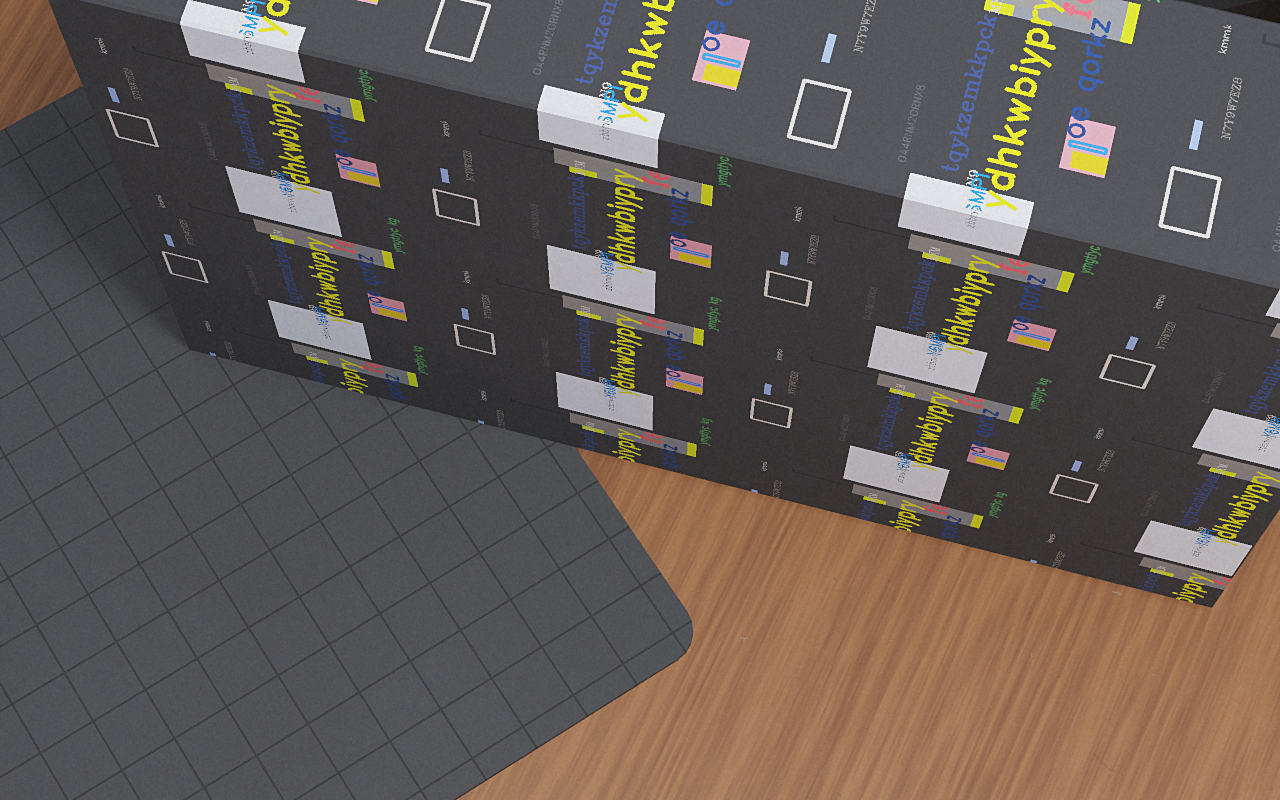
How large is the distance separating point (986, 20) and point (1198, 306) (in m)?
0.074

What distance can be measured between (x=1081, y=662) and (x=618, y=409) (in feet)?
0.465

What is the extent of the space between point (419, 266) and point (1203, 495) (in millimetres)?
197

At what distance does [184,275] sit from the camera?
0.692 meters

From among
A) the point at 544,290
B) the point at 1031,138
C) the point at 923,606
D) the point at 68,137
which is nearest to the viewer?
the point at 1031,138

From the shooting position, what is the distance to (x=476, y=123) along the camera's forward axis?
56.5 cm

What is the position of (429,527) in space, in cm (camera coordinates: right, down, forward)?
(-5.7, 3.5, 72.6)

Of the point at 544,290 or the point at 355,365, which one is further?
the point at 355,365

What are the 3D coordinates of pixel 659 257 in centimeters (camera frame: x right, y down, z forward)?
(0.4, -3.2, 60.3)

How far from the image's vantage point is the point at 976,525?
27.85 inches

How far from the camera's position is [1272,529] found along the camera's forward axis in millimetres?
729

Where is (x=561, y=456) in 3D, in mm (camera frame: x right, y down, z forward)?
(-22, 15, 734)

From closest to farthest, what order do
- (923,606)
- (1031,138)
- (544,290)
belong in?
1. (1031,138)
2. (544,290)
3. (923,606)

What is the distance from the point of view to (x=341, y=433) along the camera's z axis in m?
0.736

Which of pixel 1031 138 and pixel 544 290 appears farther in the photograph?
pixel 544 290

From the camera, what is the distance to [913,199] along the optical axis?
1.786 feet

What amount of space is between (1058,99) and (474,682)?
0.809ft

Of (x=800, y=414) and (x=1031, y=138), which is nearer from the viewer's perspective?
(x=1031, y=138)

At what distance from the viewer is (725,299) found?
2.018 feet

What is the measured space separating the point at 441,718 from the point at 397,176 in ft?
0.562

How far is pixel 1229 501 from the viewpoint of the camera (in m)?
0.646

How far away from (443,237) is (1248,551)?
21.8 centimetres

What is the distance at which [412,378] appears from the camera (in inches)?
28.27
